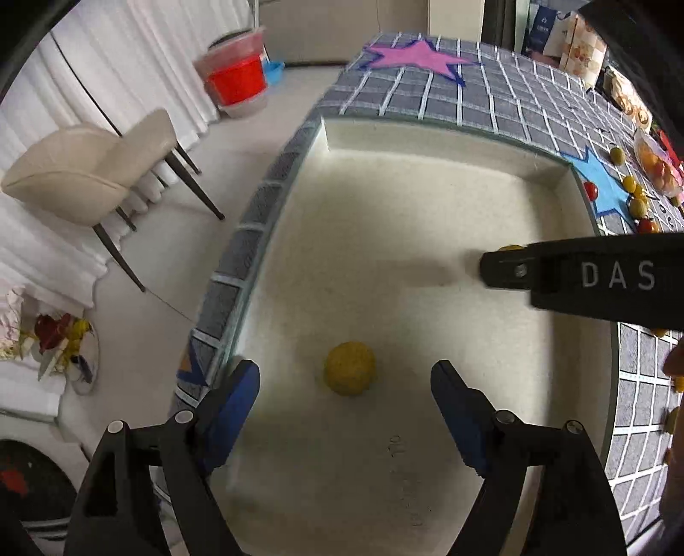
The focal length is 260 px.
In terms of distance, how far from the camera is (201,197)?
0.794 meters

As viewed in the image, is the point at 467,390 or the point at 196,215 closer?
the point at 467,390

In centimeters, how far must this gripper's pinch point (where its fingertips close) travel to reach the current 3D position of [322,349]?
1.7

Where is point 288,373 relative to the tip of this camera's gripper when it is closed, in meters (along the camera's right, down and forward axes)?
(-0.031, 0.010, 0.009)

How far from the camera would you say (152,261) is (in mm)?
922

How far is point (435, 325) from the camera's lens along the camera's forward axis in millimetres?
140

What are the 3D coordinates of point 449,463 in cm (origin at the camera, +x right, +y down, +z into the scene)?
(5.6, 9.1, 11.1)

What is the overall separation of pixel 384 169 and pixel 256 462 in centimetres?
21.9

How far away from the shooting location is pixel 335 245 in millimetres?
166

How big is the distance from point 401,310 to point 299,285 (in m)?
0.062

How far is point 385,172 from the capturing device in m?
0.186

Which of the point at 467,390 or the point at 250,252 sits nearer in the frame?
the point at 467,390

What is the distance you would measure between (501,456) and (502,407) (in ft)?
0.265

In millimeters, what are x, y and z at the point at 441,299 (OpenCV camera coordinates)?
(56, 4, 145)

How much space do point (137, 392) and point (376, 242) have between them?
3.515ft

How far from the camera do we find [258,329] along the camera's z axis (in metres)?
0.140

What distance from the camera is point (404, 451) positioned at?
0.117 meters

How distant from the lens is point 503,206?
16.4cm

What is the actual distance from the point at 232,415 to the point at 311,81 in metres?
1.871

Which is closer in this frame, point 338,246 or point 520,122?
point 338,246

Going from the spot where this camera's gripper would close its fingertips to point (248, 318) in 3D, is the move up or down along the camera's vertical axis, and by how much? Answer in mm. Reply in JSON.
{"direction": "up", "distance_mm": 21}

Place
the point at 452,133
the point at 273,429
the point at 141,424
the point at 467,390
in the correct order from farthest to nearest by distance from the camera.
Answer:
the point at 141,424 > the point at 452,133 > the point at 273,429 > the point at 467,390

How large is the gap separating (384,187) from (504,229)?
0.092 m

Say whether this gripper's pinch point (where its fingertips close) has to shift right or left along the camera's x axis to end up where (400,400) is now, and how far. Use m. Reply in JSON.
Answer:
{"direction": "right", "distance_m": 0.029}

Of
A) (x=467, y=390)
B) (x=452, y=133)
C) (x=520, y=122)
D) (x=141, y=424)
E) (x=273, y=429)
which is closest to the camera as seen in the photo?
(x=467, y=390)

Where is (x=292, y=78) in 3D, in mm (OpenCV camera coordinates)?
(-361, -1468, 1356)

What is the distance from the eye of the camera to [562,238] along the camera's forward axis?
0.488ft
